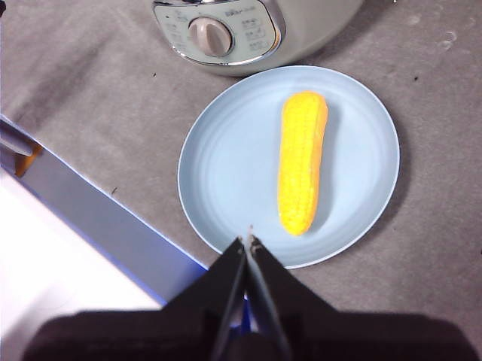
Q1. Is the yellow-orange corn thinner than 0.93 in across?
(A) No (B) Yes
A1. (A)

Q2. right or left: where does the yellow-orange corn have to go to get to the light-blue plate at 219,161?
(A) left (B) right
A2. (A)

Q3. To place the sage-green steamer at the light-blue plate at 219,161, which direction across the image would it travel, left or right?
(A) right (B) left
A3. (B)

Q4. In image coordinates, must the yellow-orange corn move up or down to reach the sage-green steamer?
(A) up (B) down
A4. (A)

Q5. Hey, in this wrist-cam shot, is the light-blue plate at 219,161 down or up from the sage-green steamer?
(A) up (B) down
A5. (B)

